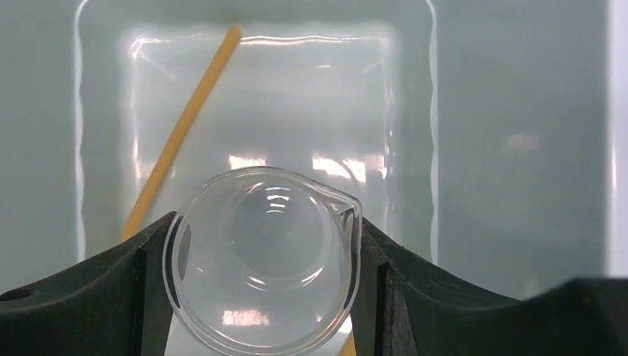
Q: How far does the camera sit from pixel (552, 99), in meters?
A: About 0.128 meters.
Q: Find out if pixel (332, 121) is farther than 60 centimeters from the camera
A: No.
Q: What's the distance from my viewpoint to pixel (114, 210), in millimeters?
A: About 225 millimeters.
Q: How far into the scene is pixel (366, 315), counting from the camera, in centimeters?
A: About 11.7 centimeters.
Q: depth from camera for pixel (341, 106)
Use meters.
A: About 0.244 meters.
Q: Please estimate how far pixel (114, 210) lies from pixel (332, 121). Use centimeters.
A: About 13.7 centimeters.
